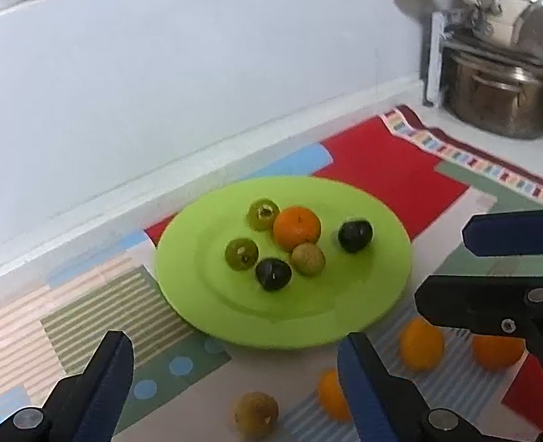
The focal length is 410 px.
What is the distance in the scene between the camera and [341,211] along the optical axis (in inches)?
15.65

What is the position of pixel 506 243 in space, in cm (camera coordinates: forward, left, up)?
(15.5, -10.1, -0.9)

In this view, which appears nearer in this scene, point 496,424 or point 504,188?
point 496,424

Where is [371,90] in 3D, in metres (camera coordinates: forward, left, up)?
(0.569, -0.148, 0.191)

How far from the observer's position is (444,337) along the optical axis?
28.3 centimetres

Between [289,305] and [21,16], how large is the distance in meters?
0.305

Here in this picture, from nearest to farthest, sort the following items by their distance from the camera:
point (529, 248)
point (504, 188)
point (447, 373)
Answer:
point (529, 248), point (447, 373), point (504, 188)

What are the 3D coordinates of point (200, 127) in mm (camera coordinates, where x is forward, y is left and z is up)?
(401, 71, 94)

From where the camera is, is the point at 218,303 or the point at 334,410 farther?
the point at 218,303

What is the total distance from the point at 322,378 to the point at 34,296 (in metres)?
0.251

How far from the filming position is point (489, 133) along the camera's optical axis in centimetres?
57.6

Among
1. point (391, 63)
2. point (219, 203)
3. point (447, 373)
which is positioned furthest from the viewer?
point (391, 63)

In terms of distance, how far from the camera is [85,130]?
0.318m

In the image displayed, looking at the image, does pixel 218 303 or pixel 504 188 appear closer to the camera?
pixel 218 303

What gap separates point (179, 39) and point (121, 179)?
14.0 centimetres

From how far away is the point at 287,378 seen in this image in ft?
0.872

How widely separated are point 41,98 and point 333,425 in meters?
0.319

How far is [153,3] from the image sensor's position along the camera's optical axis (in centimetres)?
30.8

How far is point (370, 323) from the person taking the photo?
27.8 cm

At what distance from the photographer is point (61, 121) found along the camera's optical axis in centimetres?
29.9

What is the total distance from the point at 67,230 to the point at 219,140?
0.181 m

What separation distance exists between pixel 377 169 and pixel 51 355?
1.304ft

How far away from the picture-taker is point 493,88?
52.8 centimetres
